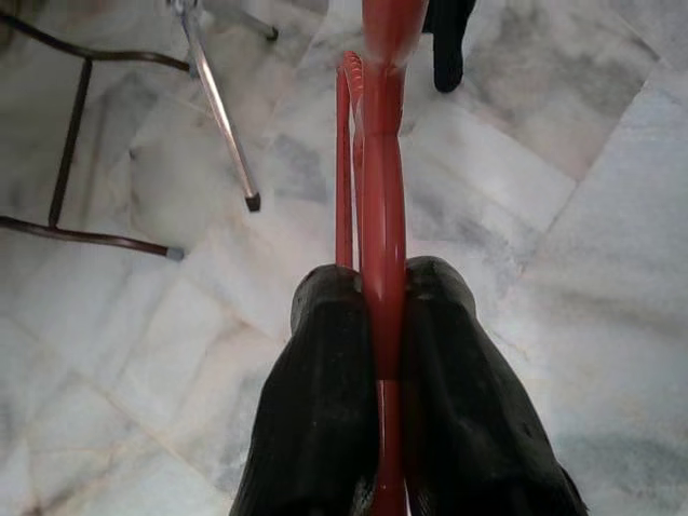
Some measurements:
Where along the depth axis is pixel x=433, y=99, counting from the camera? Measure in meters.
0.826 m
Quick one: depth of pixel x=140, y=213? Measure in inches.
35.6 in
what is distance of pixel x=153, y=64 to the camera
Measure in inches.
41.1 in
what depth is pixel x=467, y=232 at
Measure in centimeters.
73.0 cm
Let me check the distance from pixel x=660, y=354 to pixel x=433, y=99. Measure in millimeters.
563 mm
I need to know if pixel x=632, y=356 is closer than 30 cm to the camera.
No
